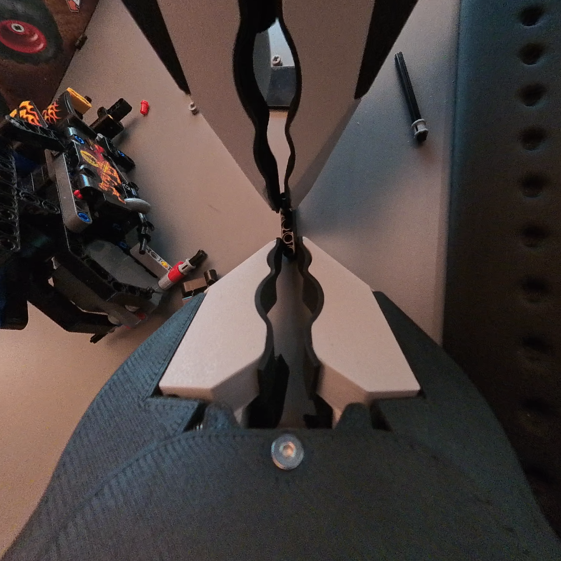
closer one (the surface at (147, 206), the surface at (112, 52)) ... surface at (147, 206)
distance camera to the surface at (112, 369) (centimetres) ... 18.1
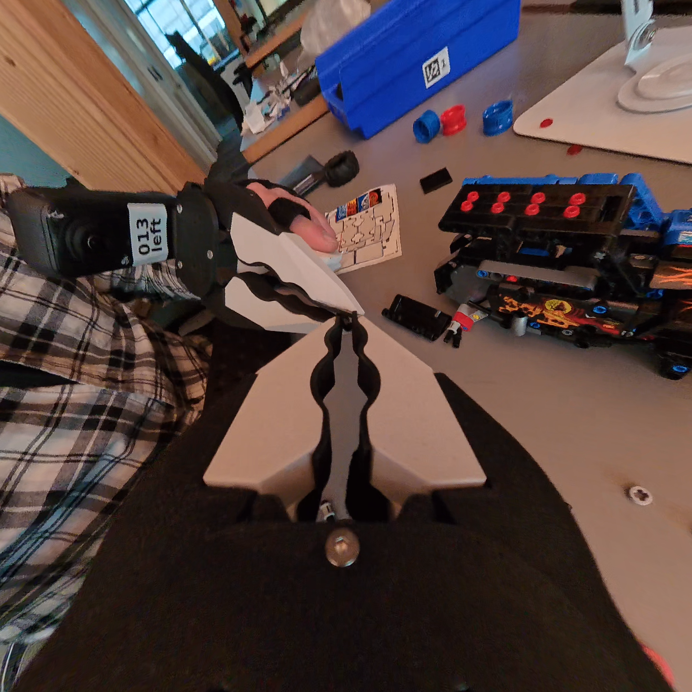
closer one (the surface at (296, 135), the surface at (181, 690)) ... surface at (181, 690)
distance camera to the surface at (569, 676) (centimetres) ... 3.7
